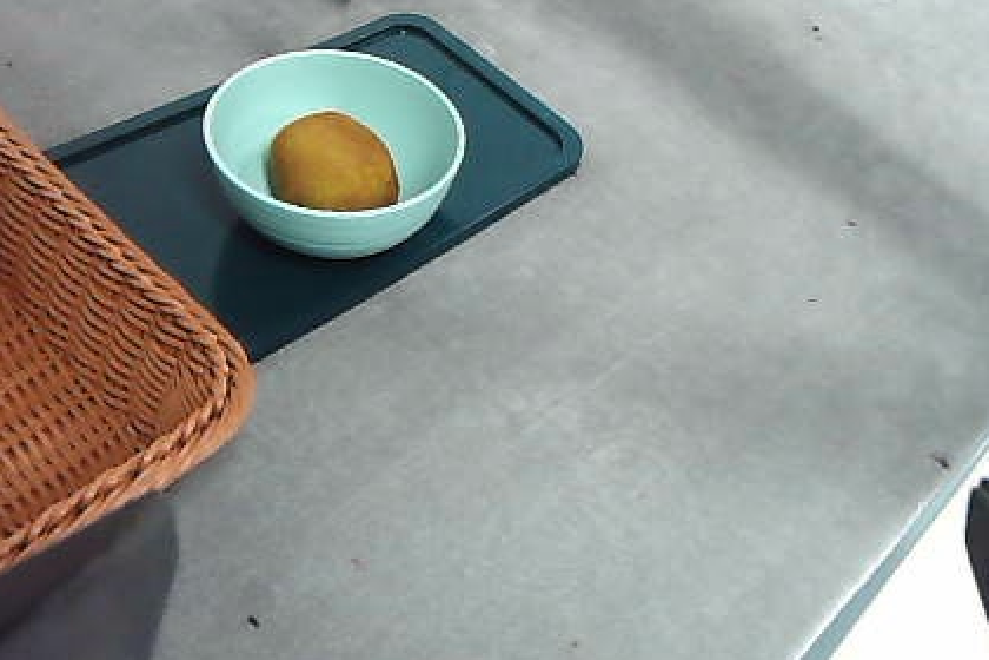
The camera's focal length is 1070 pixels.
Input: Judging by the image, how wide do you think the mint-green bowl at column 288, row 86 is, in cm? No need to be exact. Digits only.
Output: 12
Input: Can you estimate how far the mint-green bowl at column 288, row 86 is from the basket at column 10, row 397, in cm? No need to be exact. Digits only.
Output: 20
Input: Depth estimate for the mint-green bowl at column 288, row 86, please. In cm, please. No need to be exact. Digits only.
Output: 54
Input: please estimate depth for the basket at column 10, row 397
In cm, please. No need to be exact. Digits only.
Output: 43
